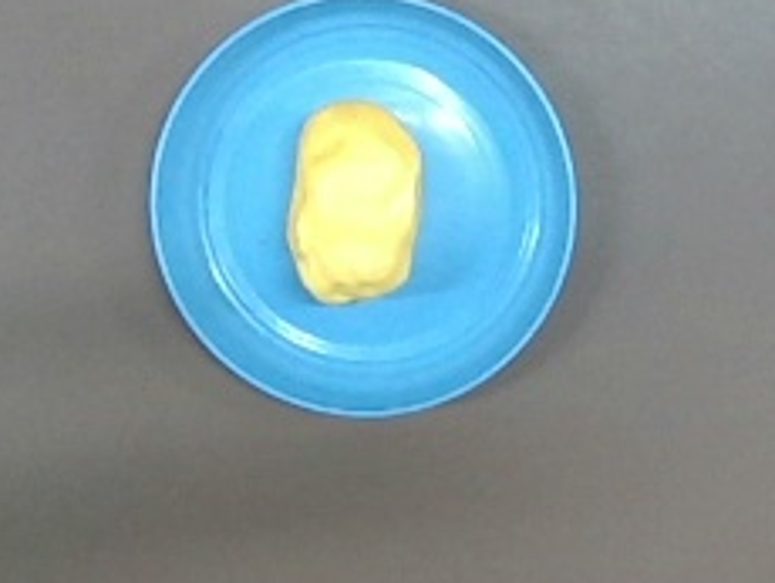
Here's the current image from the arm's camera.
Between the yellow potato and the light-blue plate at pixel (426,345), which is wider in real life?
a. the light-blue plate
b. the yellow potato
a. the light-blue plate
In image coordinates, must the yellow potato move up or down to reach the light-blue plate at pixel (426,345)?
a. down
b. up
a. down
